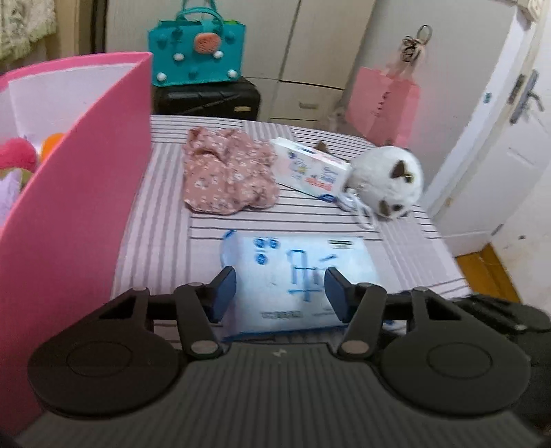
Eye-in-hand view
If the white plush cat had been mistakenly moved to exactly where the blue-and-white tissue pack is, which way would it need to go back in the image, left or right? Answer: Right
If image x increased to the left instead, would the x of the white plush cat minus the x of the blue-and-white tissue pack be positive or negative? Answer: Negative
